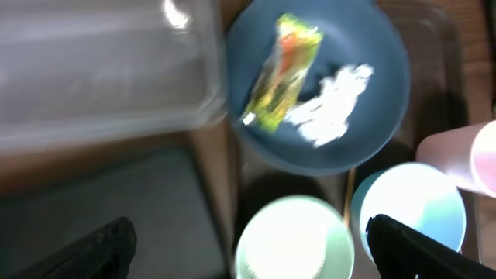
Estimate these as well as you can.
**Question:** To swap the pinkish cup and the snack wrapper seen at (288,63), which way should someone at the camera slide the pinkish cup, right or left?
**Answer:** left

**Question:** A robot computes the horizontal offset from the pinkish cup to the snack wrapper in image pixels, with x increasing rightward. Is that offset negative or positive?
**Answer:** negative

**Question:** Reading the picture downward from its upper edge, which comes last, the snack wrapper or the pinkish cup?
**Answer:** the pinkish cup

**Question:** If the photo is revealed on screen with a downward wipe, which of the snack wrapper or the pinkish cup shows up first?
**Answer:** the snack wrapper

